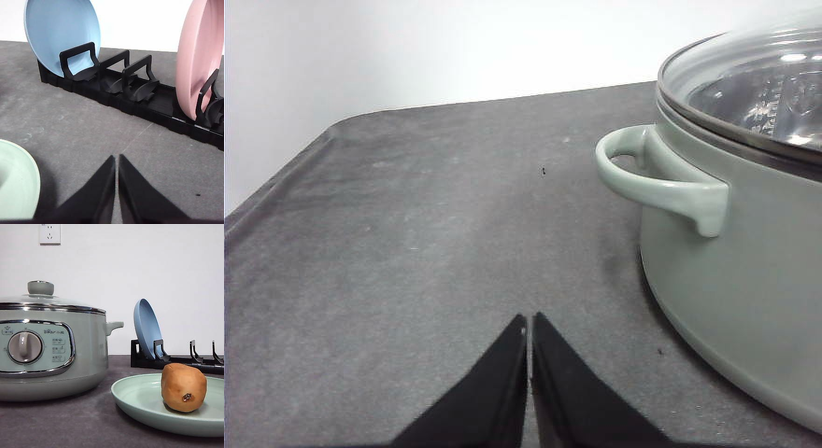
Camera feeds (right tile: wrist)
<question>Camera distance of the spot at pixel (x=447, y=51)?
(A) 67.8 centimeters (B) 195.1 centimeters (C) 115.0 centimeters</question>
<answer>A</answer>
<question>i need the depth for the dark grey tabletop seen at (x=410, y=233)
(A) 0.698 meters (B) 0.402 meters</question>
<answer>B</answer>
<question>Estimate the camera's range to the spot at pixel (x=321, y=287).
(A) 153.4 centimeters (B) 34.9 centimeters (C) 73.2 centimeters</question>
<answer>B</answer>
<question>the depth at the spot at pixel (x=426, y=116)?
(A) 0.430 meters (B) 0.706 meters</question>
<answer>B</answer>
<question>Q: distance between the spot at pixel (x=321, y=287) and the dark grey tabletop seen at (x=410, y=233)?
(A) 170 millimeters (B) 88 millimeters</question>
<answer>B</answer>
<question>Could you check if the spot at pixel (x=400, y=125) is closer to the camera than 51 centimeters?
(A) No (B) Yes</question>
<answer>A</answer>
